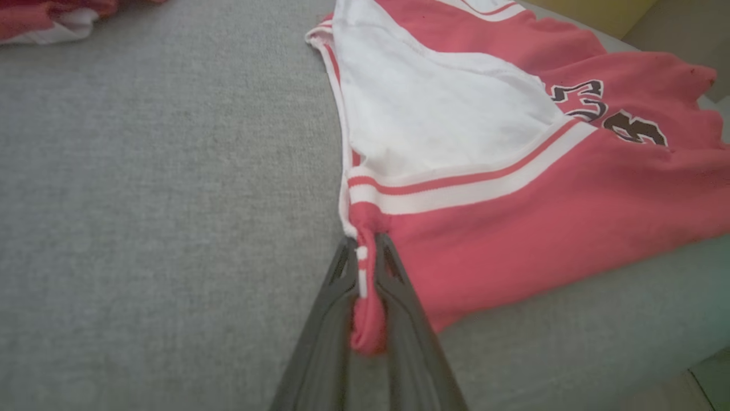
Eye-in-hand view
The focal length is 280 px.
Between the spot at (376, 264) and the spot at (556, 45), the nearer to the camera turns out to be the spot at (376, 264).
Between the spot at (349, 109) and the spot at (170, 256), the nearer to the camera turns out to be the spot at (170, 256).
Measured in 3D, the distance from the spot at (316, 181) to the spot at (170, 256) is two inches.
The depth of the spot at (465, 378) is four inches.
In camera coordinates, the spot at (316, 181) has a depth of five inches.
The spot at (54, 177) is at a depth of four inches.
